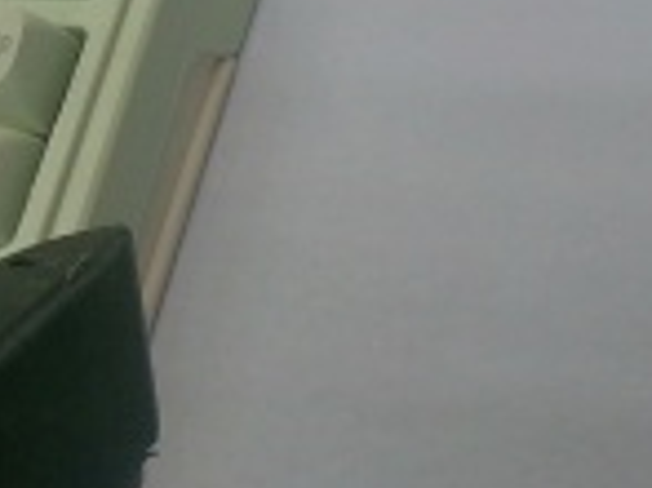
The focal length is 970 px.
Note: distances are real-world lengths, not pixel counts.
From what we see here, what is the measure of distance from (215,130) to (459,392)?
0.228 feet

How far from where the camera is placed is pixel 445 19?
18.4 centimetres

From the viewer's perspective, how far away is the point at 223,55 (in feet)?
0.608

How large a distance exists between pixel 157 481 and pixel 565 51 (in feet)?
0.333

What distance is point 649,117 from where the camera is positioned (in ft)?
0.530

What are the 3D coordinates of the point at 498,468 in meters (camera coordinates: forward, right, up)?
(0.136, 0.025, -0.032)

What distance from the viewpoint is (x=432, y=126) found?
171 mm

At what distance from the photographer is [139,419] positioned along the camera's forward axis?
0.096 meters

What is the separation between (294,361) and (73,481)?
7.1cm

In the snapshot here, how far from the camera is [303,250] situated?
0.164m

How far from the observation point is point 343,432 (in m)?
0.146

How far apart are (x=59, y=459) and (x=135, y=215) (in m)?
0.078

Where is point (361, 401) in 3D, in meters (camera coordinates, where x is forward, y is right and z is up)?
(0.147, 0.006, -0.024)

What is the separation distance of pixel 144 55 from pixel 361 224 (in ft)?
0.142

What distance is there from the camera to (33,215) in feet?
0.479

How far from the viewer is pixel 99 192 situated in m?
0.149

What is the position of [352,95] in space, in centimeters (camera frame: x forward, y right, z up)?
(17.9, 0.6, 2.7)

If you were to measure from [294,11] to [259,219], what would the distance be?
0.049m

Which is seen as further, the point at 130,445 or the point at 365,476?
the point at 365,476

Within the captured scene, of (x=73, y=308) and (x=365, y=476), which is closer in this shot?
(x=73, y=308)
